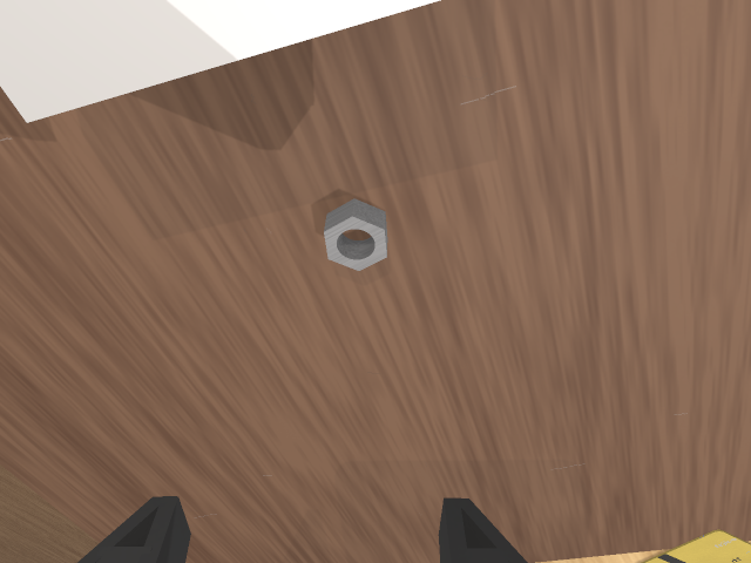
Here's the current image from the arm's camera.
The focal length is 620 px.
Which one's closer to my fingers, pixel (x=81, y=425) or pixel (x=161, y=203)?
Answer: pixel (x=161, y=203)
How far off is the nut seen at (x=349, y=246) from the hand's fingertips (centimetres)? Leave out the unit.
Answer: 8.2
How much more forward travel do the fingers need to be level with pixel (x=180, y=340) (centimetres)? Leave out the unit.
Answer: 8.9
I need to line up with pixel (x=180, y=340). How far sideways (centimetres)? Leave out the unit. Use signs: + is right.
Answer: -5.4
